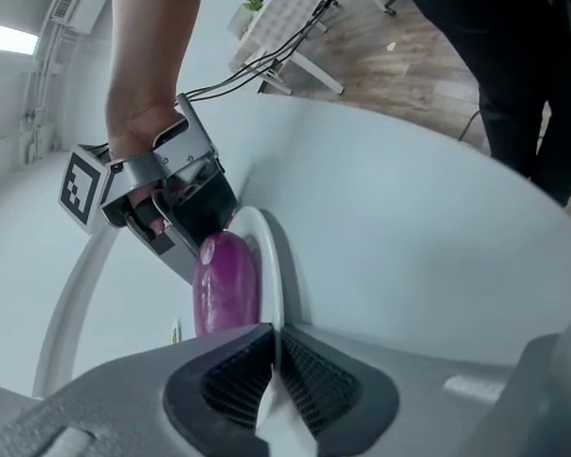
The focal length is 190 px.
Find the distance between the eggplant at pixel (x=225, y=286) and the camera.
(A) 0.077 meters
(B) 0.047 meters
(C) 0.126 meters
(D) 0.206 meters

(C) 0.126 meters

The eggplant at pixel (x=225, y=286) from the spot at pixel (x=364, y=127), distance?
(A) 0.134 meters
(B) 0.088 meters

(A) 0.134 meters

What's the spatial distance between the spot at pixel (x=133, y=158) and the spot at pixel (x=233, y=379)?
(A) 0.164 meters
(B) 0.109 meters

(A) 0.164 meters

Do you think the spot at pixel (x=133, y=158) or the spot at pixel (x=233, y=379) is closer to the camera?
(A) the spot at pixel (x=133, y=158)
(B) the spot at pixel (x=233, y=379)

(B) the spot at pixel (x=233, y=379)

